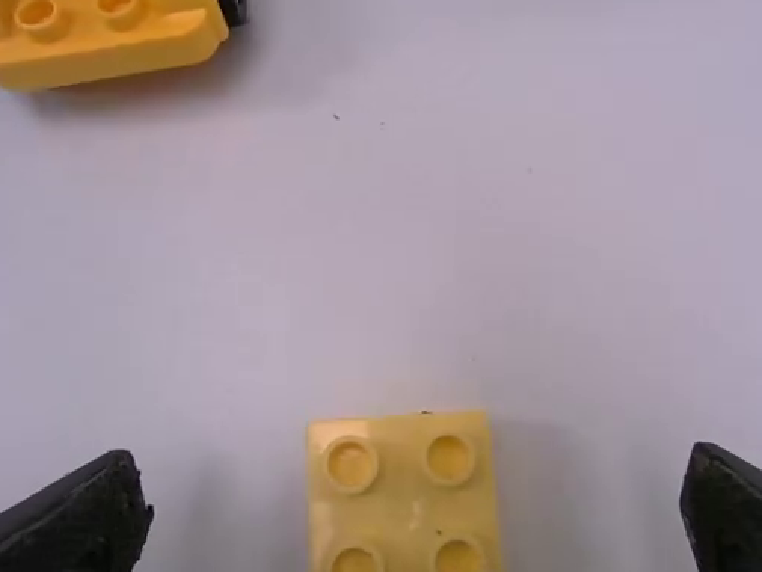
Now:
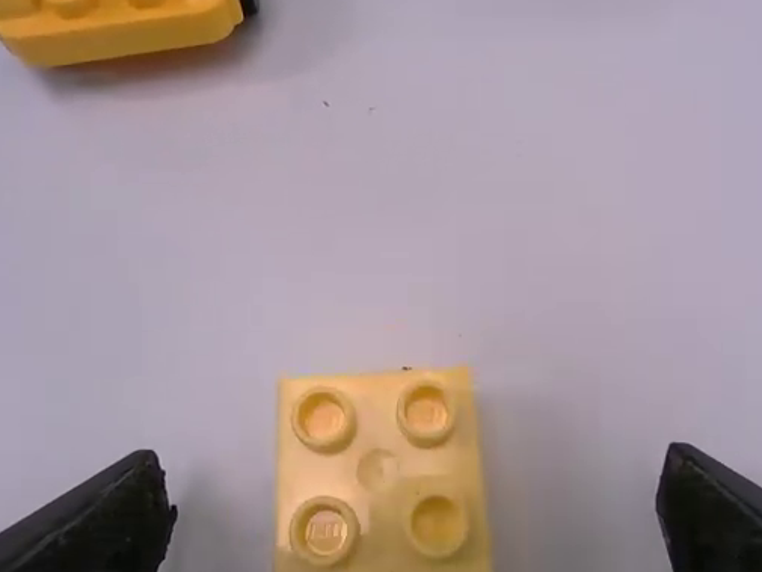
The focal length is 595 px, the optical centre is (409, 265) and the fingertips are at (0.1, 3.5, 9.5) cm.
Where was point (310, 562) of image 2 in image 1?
out of view
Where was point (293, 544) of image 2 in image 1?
out of view
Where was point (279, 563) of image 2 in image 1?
out of view
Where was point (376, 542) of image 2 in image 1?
out of view
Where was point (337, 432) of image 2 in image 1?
[364, 479]
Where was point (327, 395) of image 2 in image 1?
[355, 444]
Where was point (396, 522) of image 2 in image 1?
[421, 564]
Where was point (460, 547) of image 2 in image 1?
out of view
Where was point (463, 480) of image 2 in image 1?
[483, 524]
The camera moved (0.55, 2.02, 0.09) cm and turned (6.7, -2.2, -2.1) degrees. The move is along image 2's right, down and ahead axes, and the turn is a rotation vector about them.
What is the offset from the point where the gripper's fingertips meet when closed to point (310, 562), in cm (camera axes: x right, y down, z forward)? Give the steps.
In image 1: out of view, so can't triangulate
Depth by eye ≈ 8.2 cm
Right of the camera = (x - centre x) · depth / focal length = (310 - 409) · 8.2 / 595 = -1.4 cm
Down from the camera = (y - centre y) · depth / focal length = (562 - 265) · 8.2 / 595 = 4.1 cm
From the fingertips = (right, down, depth) - fingertips = (-1.4, 4.1, 8.2) - (0.1, 3.5, 9.5) = (-1.5, 0.6, -1.3) cm
Would the fingertips close on that exact spot? yes
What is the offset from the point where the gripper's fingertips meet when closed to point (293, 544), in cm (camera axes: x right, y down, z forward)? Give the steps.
In image 1: out of view, so can't triangulate
Depth by eye ≈ 8.2 cm
Right of the camera = (x - centre x) · depth / focal length = (293 - 409) · 8.2 / 595 = -1.6 cm
Down from the camera = (y - centre y) · depth / focal length = (544 - 265) · 8.2 / 595 = 3.8 cm
From the fingertips = (right, down, depth) - fingertips = (-1.6, 3.8, 8.2) - (0.1, 3.5, 9.5) = (-1.7, 0.3, -1.3) cm
Would the fingertips close on that exact spot? yes
